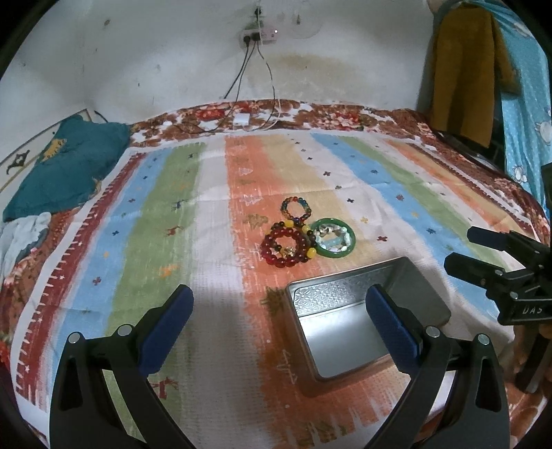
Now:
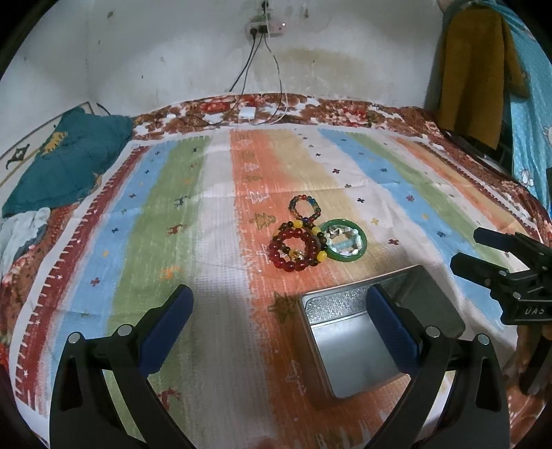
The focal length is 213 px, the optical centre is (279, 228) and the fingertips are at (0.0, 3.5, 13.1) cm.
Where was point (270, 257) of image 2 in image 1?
[263, 255]
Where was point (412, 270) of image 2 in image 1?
[398, 262]
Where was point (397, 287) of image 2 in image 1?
[384, 279]
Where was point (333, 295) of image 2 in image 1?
[320, 285]
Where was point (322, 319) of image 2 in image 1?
[312, 310]
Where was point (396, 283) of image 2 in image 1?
[382, 275]
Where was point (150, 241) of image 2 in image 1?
[149, 242]
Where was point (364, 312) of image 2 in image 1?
[353, 304]
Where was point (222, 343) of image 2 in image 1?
[216, 335]
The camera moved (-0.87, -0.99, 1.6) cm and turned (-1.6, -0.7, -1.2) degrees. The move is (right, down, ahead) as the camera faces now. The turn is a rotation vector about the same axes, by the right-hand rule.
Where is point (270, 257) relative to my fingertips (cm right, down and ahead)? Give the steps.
Same point in image 1: (263, 255)
Lens distortion: small
Without the rotation = (263, 255) rotated by (1.6, 0.7, 1.2) degrees = (265, 249)
Parallax in y = 249 - 257 = -8 px, too small to triangulate
Depth ≈ 27.6 cm
Right of the camera = (x - centre x) · depth / focal length = (270 - 279) · 27.6 / 213 = -1.2 cm
Down from the camera = (y - centre y) · depth / focal length = (257 - 228) · 27.6 / 213 = 3.8 cm
From the fingertips = (right, down, depth) - fingertips = (-1.2, 3.8, 27.6) - (0.0, 3.5, 13.1) = (-1.2, 0.3, 14.5) cm
If I closed now, would that point be between the fingertips? no
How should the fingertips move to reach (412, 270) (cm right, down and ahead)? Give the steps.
Same point in image 1: (398, 262)
Lens distortion: too large to triangulate
Depth ≈ 19.0 cm
Right of the camera ≈ 14.0 cm
Down from the camera ≈ 4.5 cm
From the fingertips = (right, down, depth) - fingertips = (14.0, 4.5, 19.0) - (0.0, 3.5, 13.1) = (14.0, 1.0, 5.9) cm
If I closed now, would that point be between the fingertips? no
